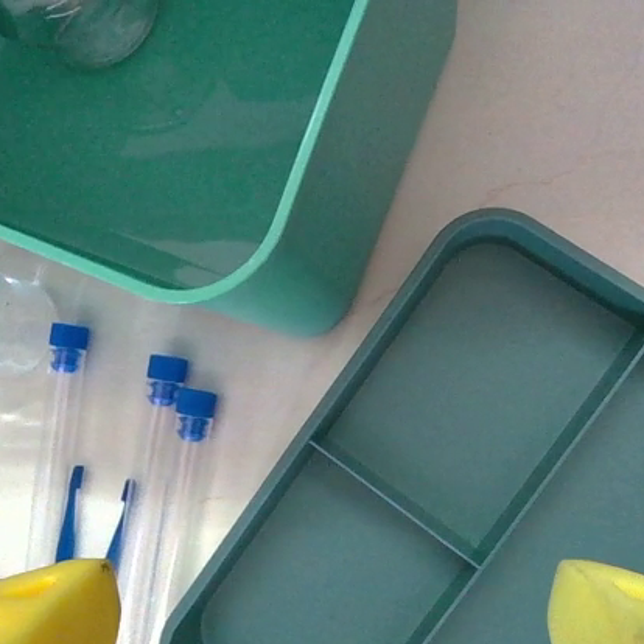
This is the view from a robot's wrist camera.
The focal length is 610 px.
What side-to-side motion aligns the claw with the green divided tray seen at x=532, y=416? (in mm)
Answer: 74 millimetres right to line up with the green divided tray seen at x=532, y=416.
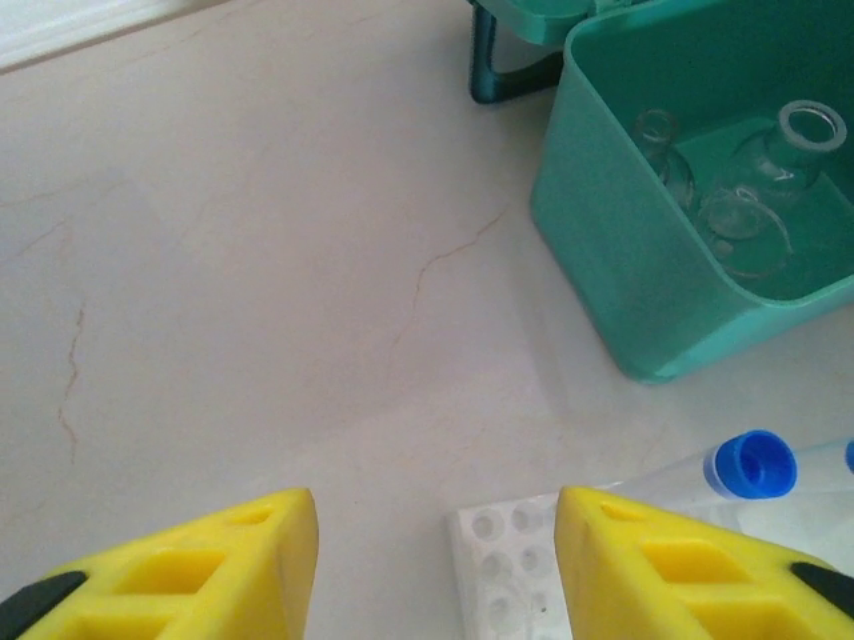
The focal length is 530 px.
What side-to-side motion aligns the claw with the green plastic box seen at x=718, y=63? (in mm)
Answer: 166 millimetres right to line up with the green plastic box seen at x=718, y=63.
